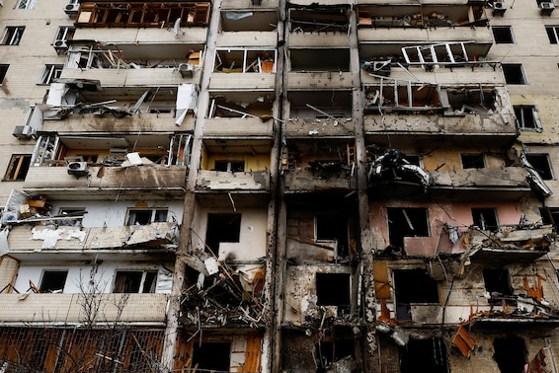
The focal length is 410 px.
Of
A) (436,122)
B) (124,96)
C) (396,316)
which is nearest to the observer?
(396,316)

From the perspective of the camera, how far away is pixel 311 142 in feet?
67.4

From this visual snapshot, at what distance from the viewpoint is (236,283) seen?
17.1 metres

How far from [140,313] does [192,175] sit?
6.45m

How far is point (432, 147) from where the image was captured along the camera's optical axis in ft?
66.5

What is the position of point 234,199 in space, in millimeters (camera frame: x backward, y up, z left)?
(-19482, -661, 2046)

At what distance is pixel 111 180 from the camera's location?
19.3 metres

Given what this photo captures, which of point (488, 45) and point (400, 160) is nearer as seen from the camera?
point (400, 160)

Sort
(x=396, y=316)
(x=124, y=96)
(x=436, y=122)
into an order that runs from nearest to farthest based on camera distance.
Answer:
1. (x=396, y=316)
2. (x=436, y=122)
3. (x=124, y=96)

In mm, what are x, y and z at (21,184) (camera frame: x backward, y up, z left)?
(-21200, 54, 12497)

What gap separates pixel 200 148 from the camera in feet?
66.4

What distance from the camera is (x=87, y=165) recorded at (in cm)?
1988

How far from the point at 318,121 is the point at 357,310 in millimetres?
9208

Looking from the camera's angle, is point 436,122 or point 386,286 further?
point 436,122

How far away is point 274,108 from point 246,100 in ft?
5.92

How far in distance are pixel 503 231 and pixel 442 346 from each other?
539cm

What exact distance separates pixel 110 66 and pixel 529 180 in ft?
72.7

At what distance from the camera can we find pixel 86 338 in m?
15.9

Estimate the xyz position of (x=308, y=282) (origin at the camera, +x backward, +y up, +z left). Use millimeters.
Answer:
(-17685, -4211, -1297)

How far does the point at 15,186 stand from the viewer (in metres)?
21.1

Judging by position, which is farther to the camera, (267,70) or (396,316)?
(267,70)

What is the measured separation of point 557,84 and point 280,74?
49.2 ft

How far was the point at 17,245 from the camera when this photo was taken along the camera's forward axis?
723 inches
